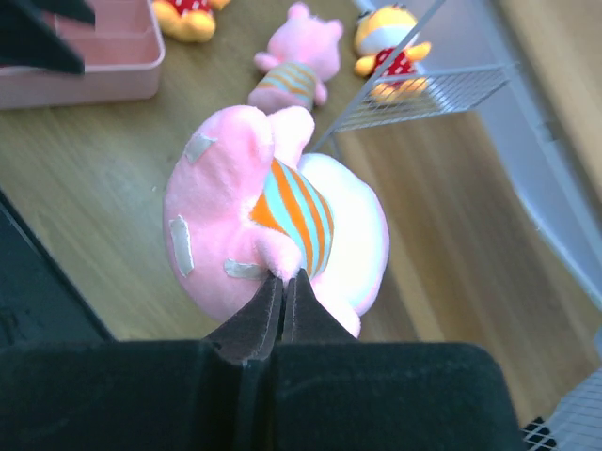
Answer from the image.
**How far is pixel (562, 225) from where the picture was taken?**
71.6 cm

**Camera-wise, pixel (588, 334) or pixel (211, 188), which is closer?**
pixel (211, 188)

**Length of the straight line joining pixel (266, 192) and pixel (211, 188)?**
2.1 cm

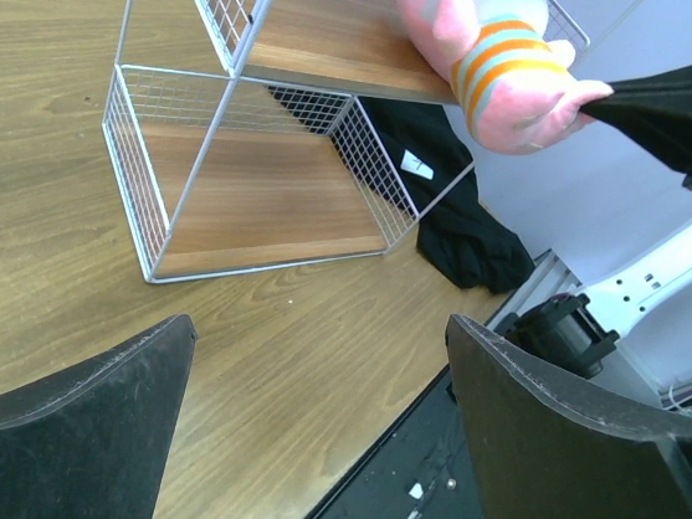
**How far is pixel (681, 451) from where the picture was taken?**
4.9 cm

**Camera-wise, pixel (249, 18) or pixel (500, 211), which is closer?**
pixel (249, 18)

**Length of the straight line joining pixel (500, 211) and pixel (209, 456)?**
66.3 cm

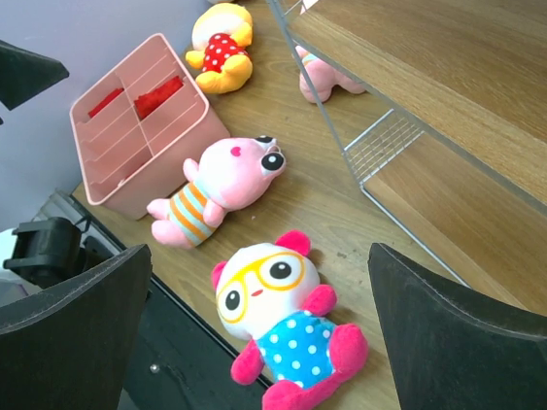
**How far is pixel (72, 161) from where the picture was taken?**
78.3 cm

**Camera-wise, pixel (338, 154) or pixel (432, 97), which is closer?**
pixel (432, 97)

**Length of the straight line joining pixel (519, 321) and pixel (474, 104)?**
13.7 cm

